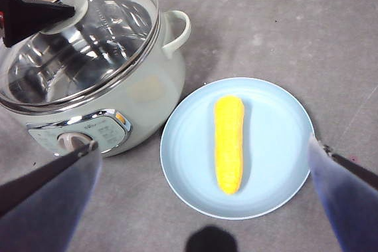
**I need the width of the corn seen at 229,142. (Unit: cm) Round it.**
4

**between the lid seen at 95,32 and the steamer seen at 148,92 which is further from camera**
lid

**Between the corn seen at 229,142 and the lid seen at 95,32, how far is it (cm)? Round it.**
29

